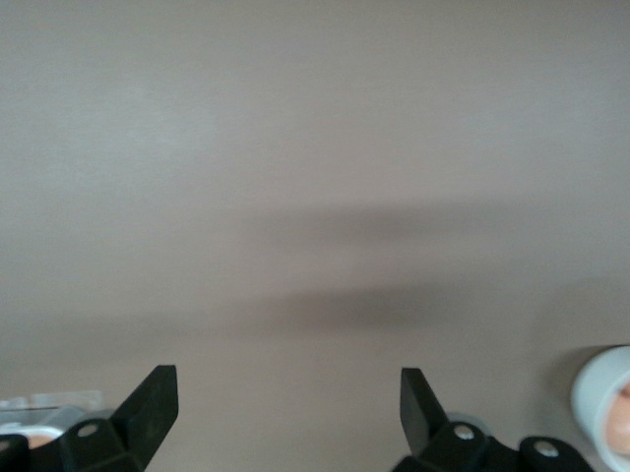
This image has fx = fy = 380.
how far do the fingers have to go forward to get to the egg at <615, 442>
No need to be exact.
16 cm.
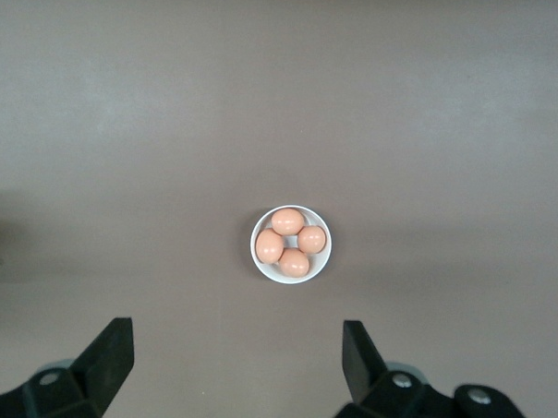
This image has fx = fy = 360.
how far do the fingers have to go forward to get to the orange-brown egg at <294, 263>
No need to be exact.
37 cm.
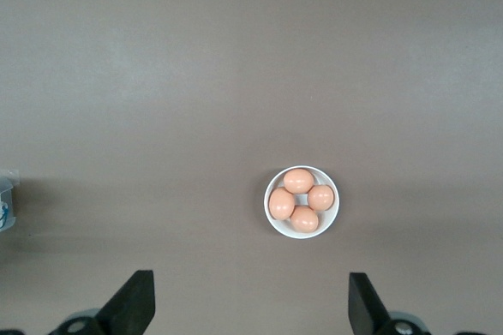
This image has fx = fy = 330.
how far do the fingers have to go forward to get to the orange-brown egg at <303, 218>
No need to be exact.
37 cm.
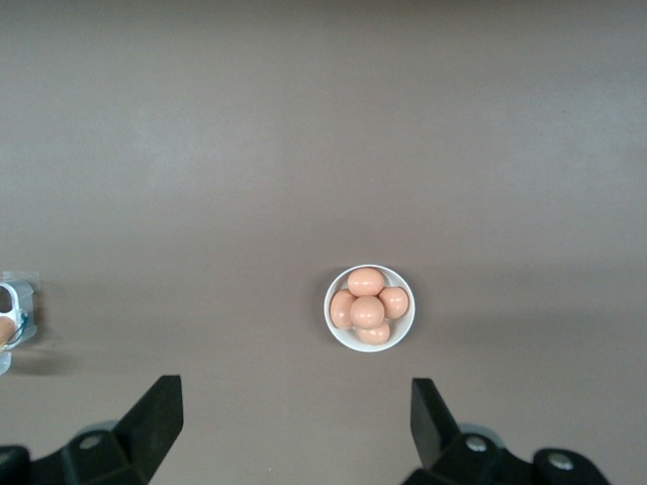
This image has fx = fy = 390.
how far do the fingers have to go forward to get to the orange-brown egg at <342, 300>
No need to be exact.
36 cm.
